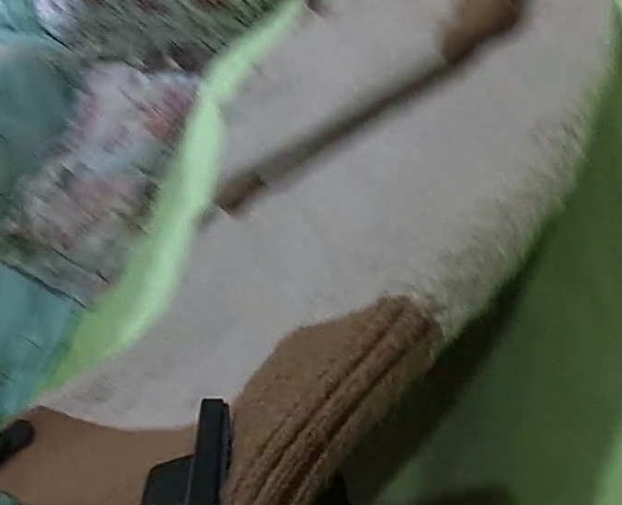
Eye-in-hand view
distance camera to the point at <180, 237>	67.2 cm.
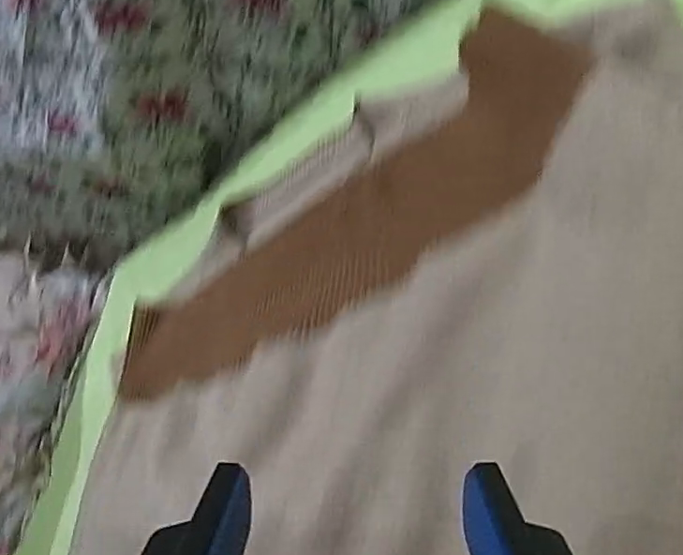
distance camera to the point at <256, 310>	32.9 cm.
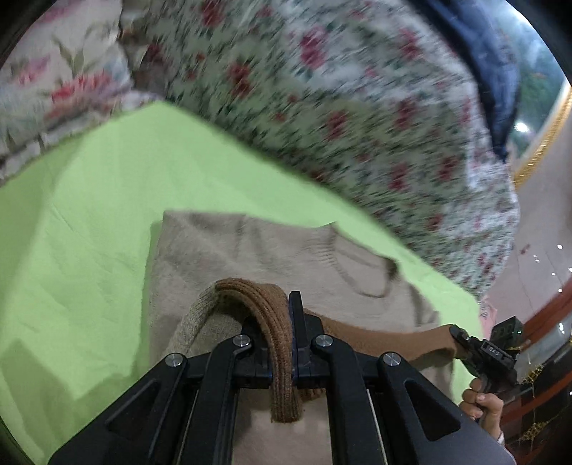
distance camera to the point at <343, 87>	21.0 cm.
